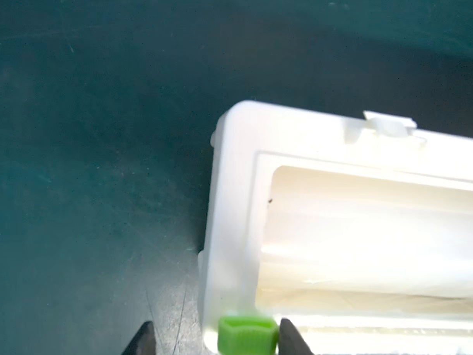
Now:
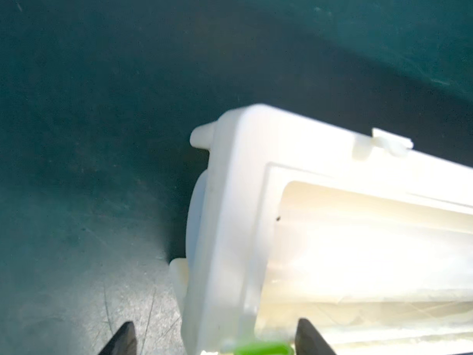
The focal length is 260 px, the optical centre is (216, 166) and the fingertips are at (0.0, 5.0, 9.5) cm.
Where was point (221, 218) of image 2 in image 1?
[216, 203]
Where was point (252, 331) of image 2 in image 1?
[252, 304]
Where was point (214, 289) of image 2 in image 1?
[214, 264]
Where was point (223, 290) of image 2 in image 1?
[222, 265]
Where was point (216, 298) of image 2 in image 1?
[216, 272]
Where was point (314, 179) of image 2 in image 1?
[304, 164]
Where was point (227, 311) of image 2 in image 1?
[227, 284]
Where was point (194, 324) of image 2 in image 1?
[205, 297]
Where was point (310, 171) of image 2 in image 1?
[299, 156]
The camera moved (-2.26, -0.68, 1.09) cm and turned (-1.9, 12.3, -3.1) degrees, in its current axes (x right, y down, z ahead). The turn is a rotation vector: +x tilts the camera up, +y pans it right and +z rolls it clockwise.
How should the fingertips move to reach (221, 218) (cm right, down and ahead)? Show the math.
In image 1: (216, 203)
Lens distortion: small
Without the rotation = (216, 203) rotated by (1.9, -12.3, 3.1) degrees = (158, 193)
Shift in x = 158 - 221 = -63 px
Pixels from centre = 158 - 216 = -58 px
Depth = (focal length * move right - pixels from centre * move ahead) / shift = (260 * (-2.26) - (-58) * 1.09) / (-63) = (-587.6 - (-63.22)) / (-63) = -524.38 / (-63) = 8.3 cm
Right of the camera ≈ 0.1 cm
Down from the camera ≈ 1.5 cm
From the fingertips = (right, down, depth) - fingertips = (0.1, 1.5, 8.3) - (0.0, 5.0, 9.5) = (0.1, -3.5, -1.2) cm
Between the fingers? no
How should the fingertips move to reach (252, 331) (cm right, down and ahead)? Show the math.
In image 1: (252, 304)
Lens distortion: small
Without the rotation = (252, 304) rotated by (1.9, -12.3, 3.1) degrees = (189, 293)
Shift in x = 189 - 252 = -63 px
Pixels from centre = 189 - 216 = -27 px
Depth = (focal length * move right - pixels from centre * move ahead) / shift = (260 * (-2.26) - (-27) * 1.09) / (-63) = (-587.6 - (-29.43)) / (-63) = -558.17 / (-63) = 8.9 cm
Right of the camera ≈ 1.2 cm
Down from the camera ≈ 5.2 cm
From the fingertips = (right, down, depth) - fingertips = (1.2, 5.2, 8.9) - (0.0, 5.0, 9.5) = (1.2, 0.2, -0.6) cm
Between the fingers? yes
